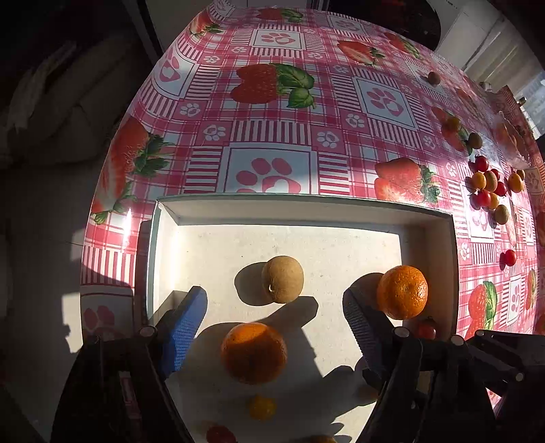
Question: Would the NumPy slice img[:, img.shape[1] // 2:] include the part of the white tray at (x=439, y=239)?
Answer: yes

Question: Which way should a virtual pan shift the view, left or right, so that the white tray at (x=439, y=239) drifts toward the centre?
Answer: right

